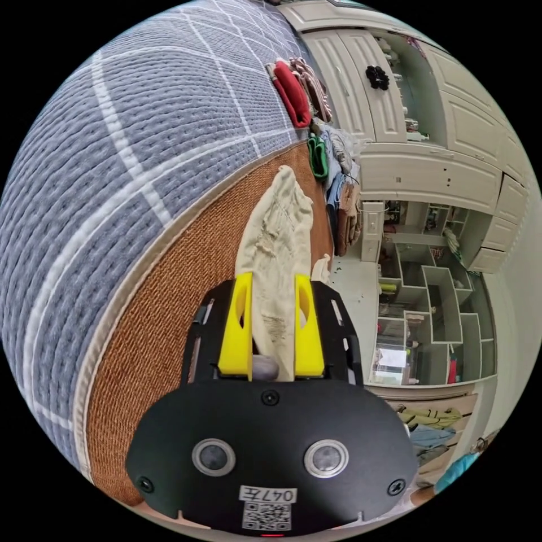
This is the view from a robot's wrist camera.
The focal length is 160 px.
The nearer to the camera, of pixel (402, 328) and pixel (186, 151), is pixel (186, 151).
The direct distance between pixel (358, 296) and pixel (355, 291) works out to 0.08 metres.
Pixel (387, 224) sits 2.03 metres from the camera.
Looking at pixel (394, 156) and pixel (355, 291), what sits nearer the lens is pixel (394, 156).
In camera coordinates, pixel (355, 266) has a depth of 2.09 metres.
